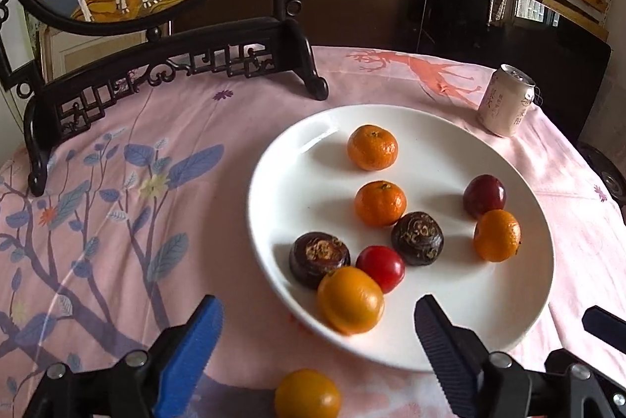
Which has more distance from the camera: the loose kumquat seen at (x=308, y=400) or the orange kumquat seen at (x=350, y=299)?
the orange kumquat
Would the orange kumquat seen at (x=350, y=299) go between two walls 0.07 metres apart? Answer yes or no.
yes
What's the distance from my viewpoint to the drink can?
0.314 metres
